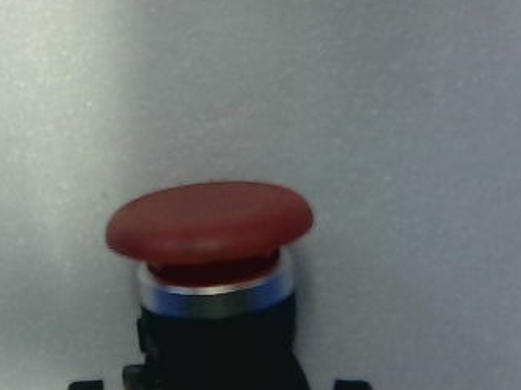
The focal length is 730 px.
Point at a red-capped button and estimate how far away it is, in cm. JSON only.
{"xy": [205, 224], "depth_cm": 12.5}
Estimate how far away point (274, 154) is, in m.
0.15
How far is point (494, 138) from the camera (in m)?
0.15
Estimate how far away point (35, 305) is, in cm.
16.0
